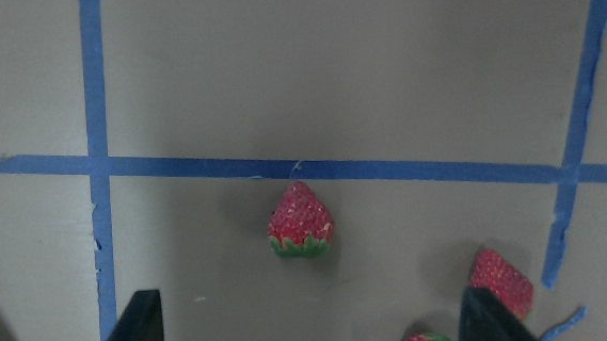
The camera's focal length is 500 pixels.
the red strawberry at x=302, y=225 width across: 0.029 meters
